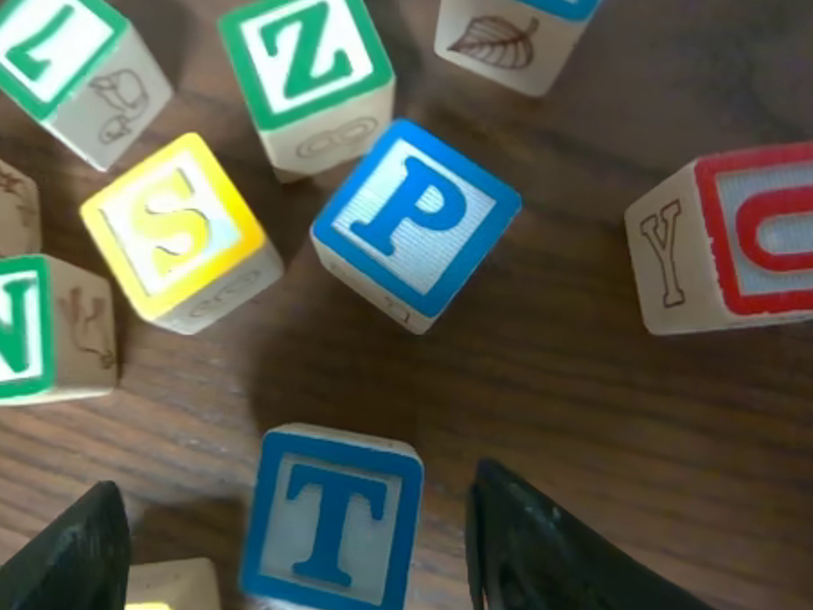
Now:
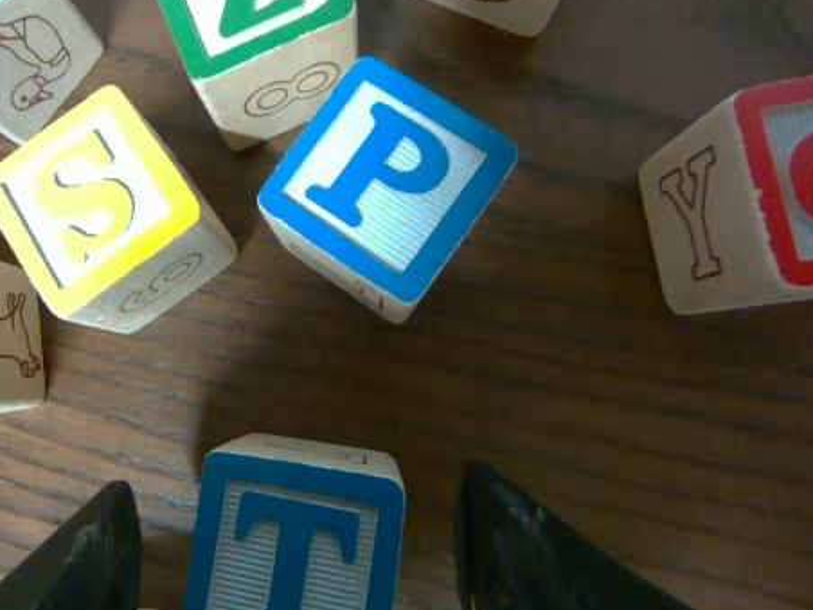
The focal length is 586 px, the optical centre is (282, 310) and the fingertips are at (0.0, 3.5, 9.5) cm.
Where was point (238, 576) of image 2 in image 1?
[288, 530]
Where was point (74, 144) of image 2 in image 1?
[161, 179]
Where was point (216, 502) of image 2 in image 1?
[273, 471]
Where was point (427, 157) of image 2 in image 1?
[448, 201]
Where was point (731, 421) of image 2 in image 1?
[696, 426]
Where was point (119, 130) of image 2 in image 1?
[198, 169]
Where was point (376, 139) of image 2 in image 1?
[408, 186]
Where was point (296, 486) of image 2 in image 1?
[336, 460]
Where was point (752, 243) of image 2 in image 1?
[706, 280]
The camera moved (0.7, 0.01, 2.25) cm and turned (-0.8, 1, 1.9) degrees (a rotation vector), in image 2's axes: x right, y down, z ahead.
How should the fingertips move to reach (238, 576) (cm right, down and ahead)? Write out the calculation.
In image 1: (288, 530)
Lens distortion: small
With the camera's turn undone = (288, 530) rotated by (0.8, -1, -1.9) degrees = (285, 521)
Shift in y = 521 - 576 = -55 px
Pixels from centre = 521 - 310 = 211 px
Depth = (focal length · move down - pixels from centre · move ahead) / shift = (586 · 0.01 - 211 · 2.25) / (-55) = (5.86 - 474.75) / (-55) = -468.89 / (-55) = 8.5 cm
Right of the camera = (x - centre x) · depth / focal length = (238 - 282) · 8.5 / 586 = -0.6 cm
Down from the camera = (y - centre y) · depth / focal length = (576 - 310) · 8.5 / 586 = 3.9 cm
From the fingertips = (right, down, depth) - fingertips = (-0.6, 3.9, 8.5) - (0.0, 3.5, 9.5) = (-0.6, 0.4, -1.0) cm
Is that point where the fingertips would close? yes
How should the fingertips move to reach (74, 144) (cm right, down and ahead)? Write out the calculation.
In image 1: (161, 179)
Lens distortion: small
With the camera's turn undone = (161, 179) rotated by (0.8, -1, -1.9) degrees = (145, 174)
Shift in x = 145 - 74 = 71 px
Pixels from centre = 145 - 282 = -137 px
Depth = (focal length · move right - pixels from centre · move ahead) / shift = (586 · 0.7 - (-137) · 2.25) / 71 = (410.2 - (-308.25)) / 71 = 718.45 / 71 = 10.1 cm
Right of the camera = (x - centre x) · depth / focal length = (74 - 282) · 10.1 / 586 = -3.6 cm
Down from the camera = (y - centre y) · depth / focal length = (144 - 310) · 10.1 / 586 = -2.9 cm
From the fingertips = (right, down, depth) - fingertips = (-3.6, -2.9, 10.1) - (0.0, 3.5, 9.5) = (-3.6, -6.4, 0.6) cm
Is that point where the fingertips would close? no
